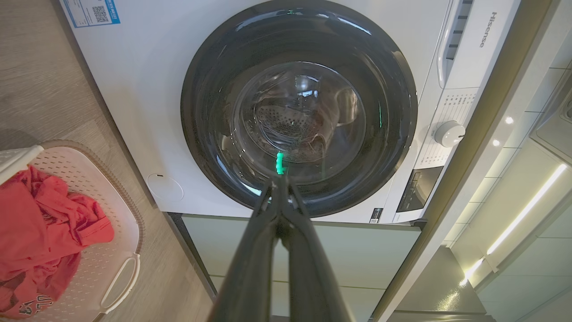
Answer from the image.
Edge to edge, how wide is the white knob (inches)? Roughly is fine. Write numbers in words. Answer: Two inches.
